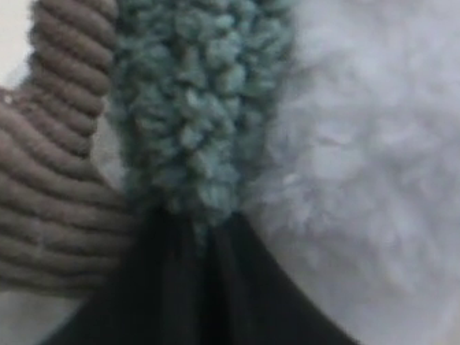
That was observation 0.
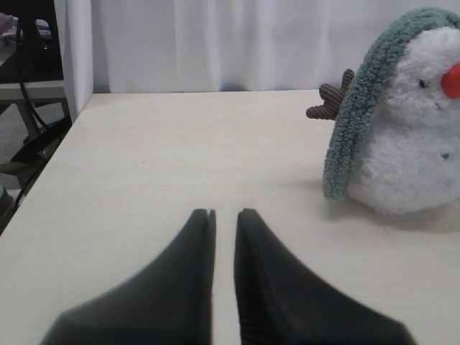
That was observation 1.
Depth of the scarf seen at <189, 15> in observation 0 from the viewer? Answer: 10.3 centimeters
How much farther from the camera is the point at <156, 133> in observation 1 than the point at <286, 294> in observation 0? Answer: 46.5 centimeters
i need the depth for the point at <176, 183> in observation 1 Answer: 44.8 centimeters
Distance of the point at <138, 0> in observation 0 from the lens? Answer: 10.5 centimeters
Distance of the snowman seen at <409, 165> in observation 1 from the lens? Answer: 33.9 centimeters
